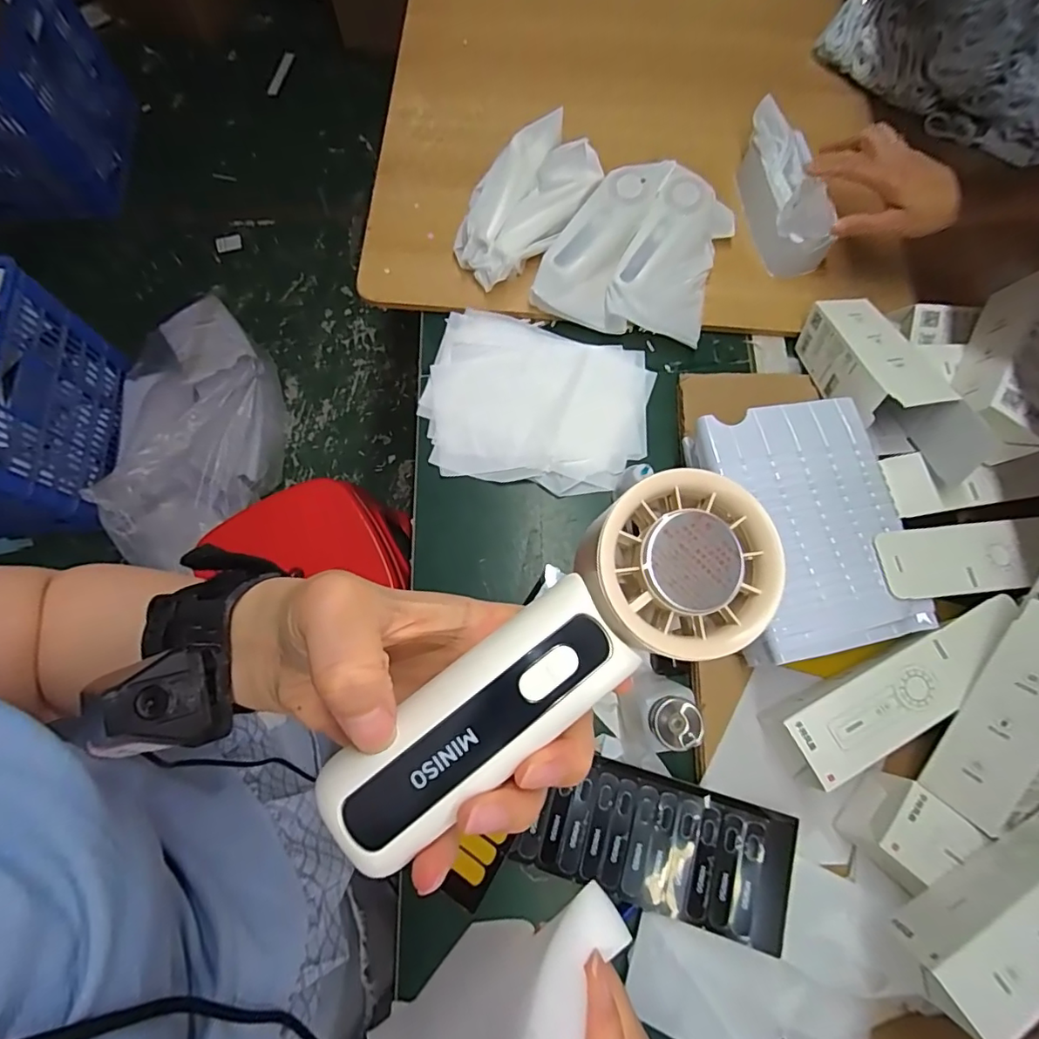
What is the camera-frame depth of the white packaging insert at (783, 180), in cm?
65.5
